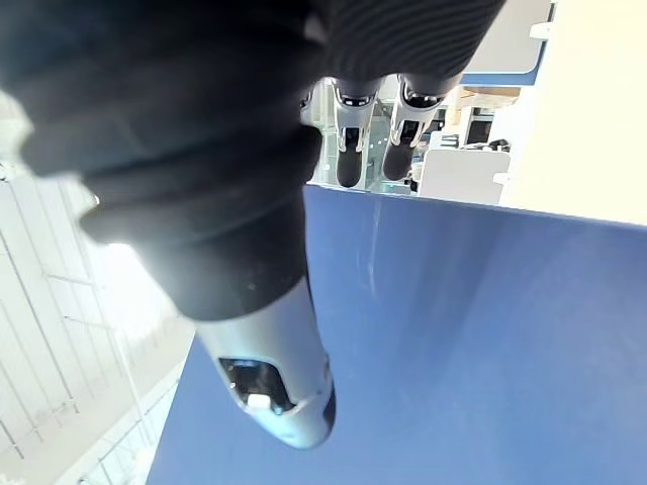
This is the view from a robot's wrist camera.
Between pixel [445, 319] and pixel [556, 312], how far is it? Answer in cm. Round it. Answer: 5 centimetres
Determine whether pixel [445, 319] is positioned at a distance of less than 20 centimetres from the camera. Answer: yep
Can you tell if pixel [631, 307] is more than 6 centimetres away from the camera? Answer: yep
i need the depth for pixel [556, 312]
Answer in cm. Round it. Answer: 14 centimetres
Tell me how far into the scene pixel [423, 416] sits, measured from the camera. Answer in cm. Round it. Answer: 15 centimetres
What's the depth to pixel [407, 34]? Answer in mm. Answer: 74 millimetres
